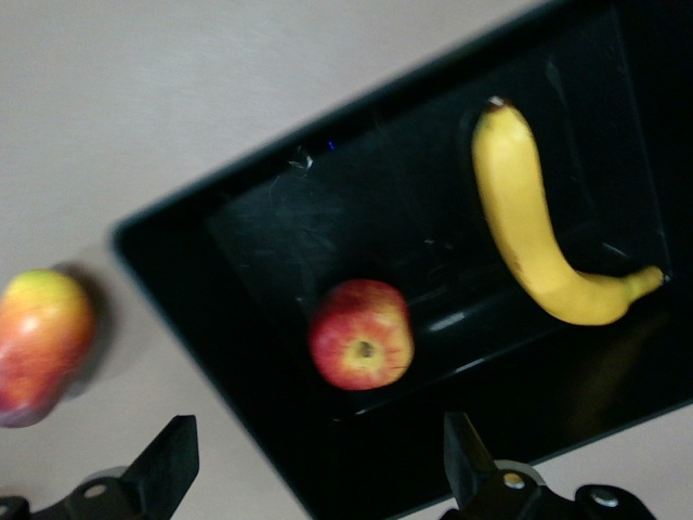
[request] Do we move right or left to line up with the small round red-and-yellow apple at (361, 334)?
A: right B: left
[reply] A: right
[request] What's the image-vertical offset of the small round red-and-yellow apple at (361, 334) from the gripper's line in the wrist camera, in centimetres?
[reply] up: 1.0 cm
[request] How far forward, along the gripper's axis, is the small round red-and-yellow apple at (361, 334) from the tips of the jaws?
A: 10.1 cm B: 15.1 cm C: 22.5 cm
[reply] A: 10.1 cm
